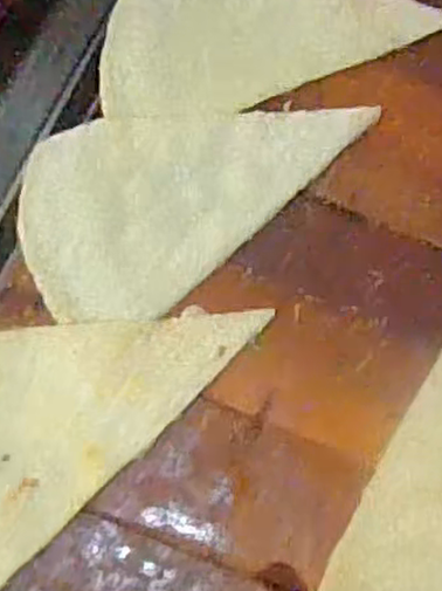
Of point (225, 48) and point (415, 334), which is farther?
point (225, 48)

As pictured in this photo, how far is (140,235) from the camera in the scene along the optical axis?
1.767 feet

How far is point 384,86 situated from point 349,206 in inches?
3.44

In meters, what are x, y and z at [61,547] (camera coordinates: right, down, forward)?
(-0.095, 0.150, 0.510)

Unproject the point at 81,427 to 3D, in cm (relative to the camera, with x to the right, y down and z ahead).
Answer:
(-8.6, 8.2, 52.2)

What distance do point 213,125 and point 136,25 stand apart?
96 millimetres

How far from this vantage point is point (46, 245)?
1.766ft

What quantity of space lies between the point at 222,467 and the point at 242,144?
0.694 feet

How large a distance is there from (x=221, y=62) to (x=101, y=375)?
8.91 inches

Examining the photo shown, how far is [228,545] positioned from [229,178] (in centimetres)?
23.4

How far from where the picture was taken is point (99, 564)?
1.657 feet

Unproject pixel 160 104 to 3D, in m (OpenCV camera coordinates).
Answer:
(-0.041, -0.131, 0.554)

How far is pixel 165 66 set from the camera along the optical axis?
55.9 centimetres

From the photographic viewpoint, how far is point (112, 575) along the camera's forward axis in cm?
50.3

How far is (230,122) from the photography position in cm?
54.5

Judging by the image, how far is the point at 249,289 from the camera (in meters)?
0.53

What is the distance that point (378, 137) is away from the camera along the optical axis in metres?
0.53

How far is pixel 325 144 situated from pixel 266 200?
5.6cm

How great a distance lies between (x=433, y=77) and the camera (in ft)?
1.74

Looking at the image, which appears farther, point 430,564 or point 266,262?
point 266,262

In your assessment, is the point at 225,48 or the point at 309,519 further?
the point at 225,48
